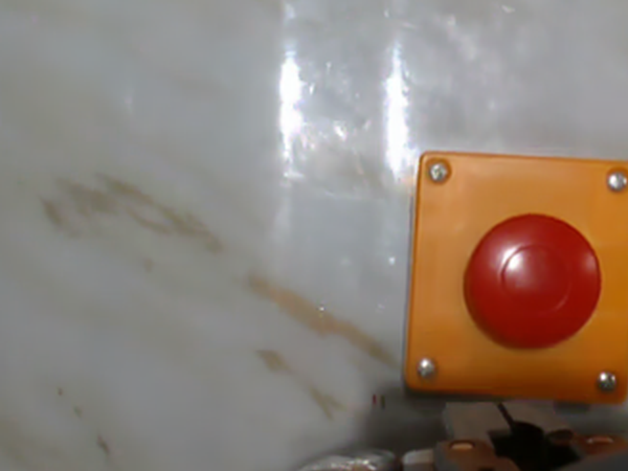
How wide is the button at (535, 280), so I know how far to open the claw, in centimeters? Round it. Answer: 4
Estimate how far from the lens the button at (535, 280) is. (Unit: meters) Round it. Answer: 0.27
